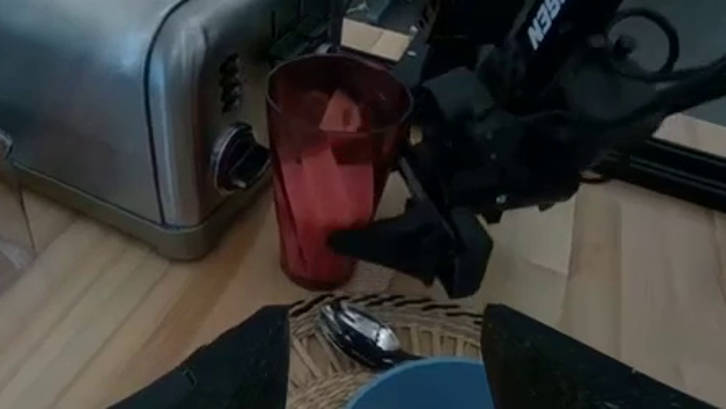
With the gripper heading straight on, would it pass within 0.7 in of the dark red cup?
(A) No (B) Yes
(A)

Would 19 in of travel straight ahead put the fingertips further forward than the dark red cup?
(A) No (B) Yes
(B)

